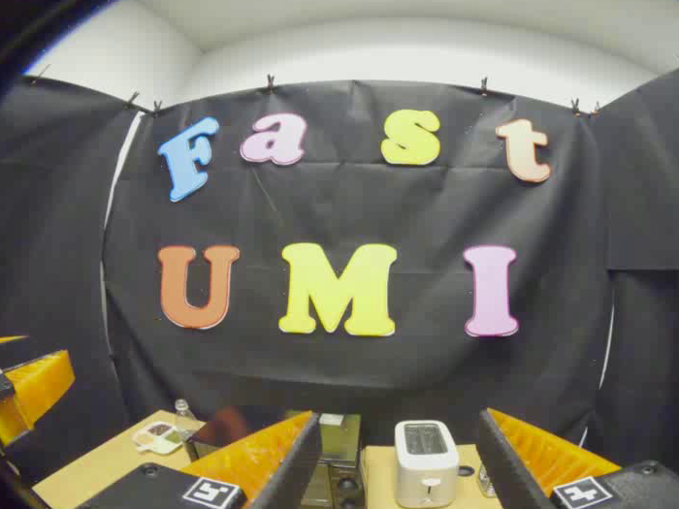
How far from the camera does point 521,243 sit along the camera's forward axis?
0.817 m

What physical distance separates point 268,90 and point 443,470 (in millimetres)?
1420

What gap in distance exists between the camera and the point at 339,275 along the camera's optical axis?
918 mm

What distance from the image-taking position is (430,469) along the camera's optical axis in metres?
0.425

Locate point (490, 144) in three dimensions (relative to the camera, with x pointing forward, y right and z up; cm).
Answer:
(90.3, 48.4, 44.1)

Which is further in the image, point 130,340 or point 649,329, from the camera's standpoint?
point 130,340

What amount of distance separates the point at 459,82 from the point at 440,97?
5.54 inches

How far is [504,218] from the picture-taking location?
85.7cm

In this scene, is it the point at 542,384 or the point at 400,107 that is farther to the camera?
the point at 400,107

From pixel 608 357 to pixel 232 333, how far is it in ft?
4.092

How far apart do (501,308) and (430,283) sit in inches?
9.10

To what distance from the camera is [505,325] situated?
78.5 centimetres

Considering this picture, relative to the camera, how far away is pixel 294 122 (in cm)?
99.9

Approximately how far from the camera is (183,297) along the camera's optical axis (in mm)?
936

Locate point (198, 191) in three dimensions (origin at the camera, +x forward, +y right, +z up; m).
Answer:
(1.005, -0.504, 0.265)

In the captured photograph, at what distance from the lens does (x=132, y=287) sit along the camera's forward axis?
3.052 feet

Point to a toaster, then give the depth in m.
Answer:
(425, 463), 0.436 m

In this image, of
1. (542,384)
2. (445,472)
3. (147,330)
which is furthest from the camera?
(147,330)
